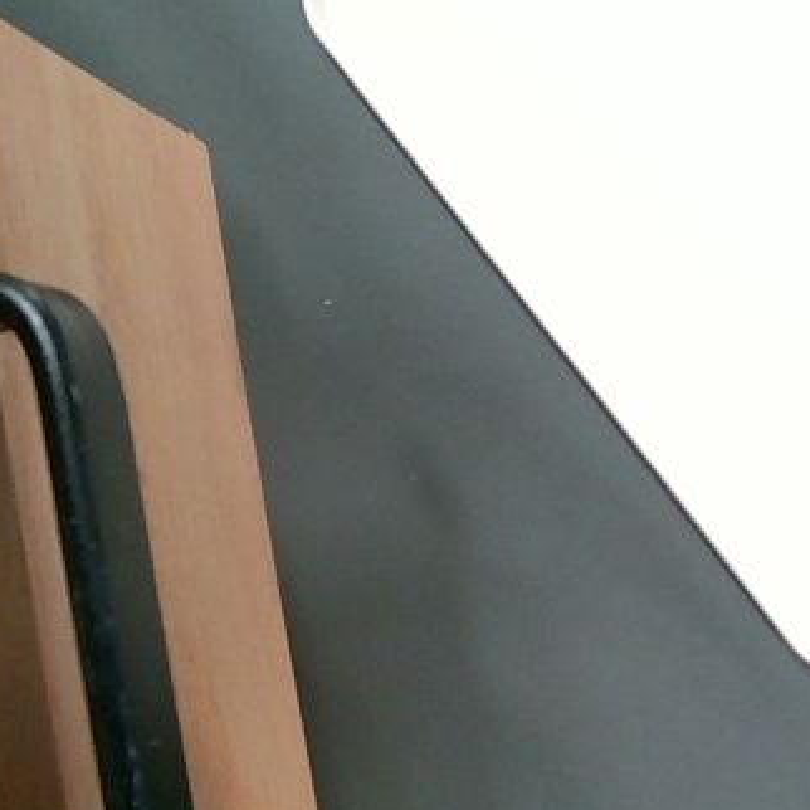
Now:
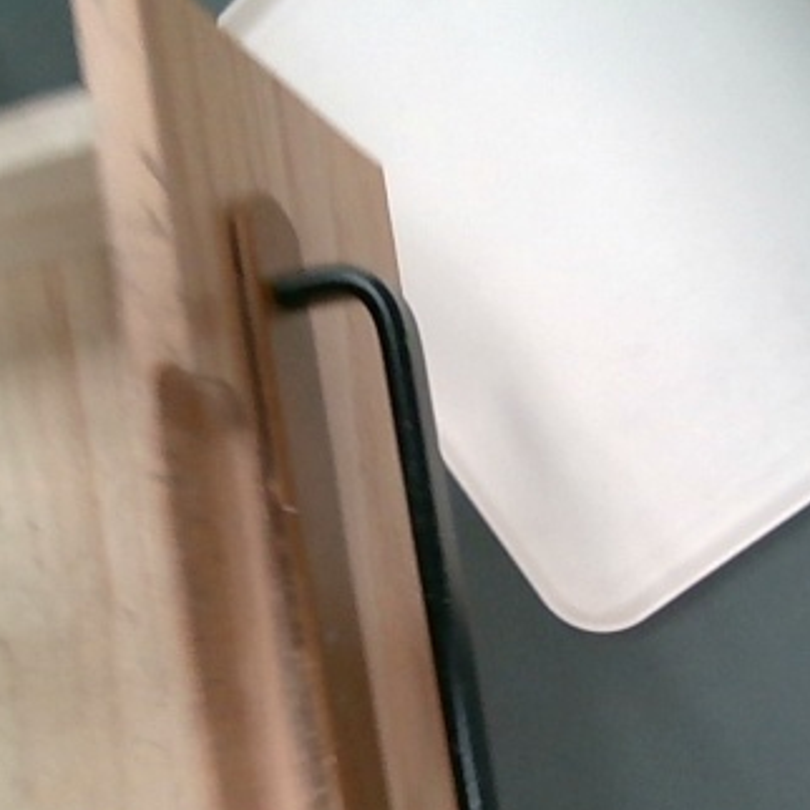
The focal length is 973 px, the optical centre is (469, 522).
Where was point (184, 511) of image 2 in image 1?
moved
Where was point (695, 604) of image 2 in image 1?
out of view
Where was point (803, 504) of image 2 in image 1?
out of view
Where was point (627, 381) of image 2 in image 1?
out of view
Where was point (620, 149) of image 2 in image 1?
out of view
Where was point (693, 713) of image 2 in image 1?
out of view
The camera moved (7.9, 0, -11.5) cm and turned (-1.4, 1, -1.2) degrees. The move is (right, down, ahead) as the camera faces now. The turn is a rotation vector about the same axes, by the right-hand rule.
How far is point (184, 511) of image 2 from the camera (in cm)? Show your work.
Match in image 1: it moved, so can't triangulate
Depth by eye ~ 17.4 cm
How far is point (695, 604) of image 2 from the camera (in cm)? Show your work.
Match in image 1: out of view, so can't triangulate
Depth by eye ~ 47.0 cm
